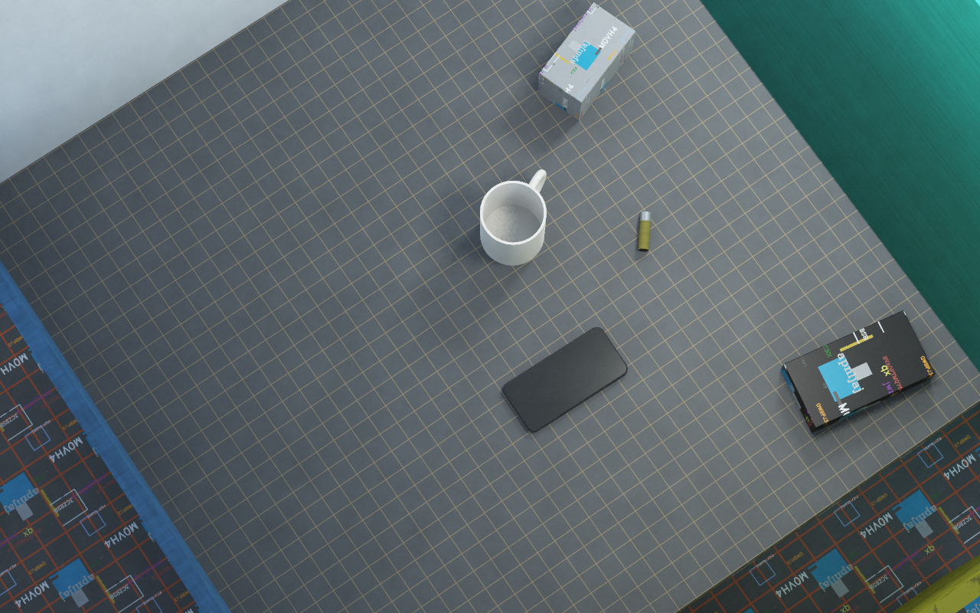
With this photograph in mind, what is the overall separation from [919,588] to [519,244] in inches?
47.89

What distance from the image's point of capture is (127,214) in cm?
290.3

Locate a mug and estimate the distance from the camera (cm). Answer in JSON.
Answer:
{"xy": [514, 221], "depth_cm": 289.8}

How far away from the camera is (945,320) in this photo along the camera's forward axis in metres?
3.645

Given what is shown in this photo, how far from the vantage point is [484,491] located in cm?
282.0

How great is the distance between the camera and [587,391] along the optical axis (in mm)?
2842

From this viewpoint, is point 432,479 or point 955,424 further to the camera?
point 955,424

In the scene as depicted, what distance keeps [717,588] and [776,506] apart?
2.867 ft

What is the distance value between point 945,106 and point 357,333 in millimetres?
881

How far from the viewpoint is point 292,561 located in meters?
2.800

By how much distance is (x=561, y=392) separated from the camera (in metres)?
2.842

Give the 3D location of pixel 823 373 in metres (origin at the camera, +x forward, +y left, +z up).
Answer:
(2.821, -0.415, -0.083)

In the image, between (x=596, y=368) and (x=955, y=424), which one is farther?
(x=955, y=424)

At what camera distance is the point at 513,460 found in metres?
2.830

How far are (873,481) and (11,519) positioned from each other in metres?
1.408

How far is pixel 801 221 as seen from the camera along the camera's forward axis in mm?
2903

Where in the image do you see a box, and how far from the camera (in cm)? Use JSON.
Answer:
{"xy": [857, 371], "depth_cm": 282.2}

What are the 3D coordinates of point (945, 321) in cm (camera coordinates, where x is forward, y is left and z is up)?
(364.7, -73.3, -2.4)
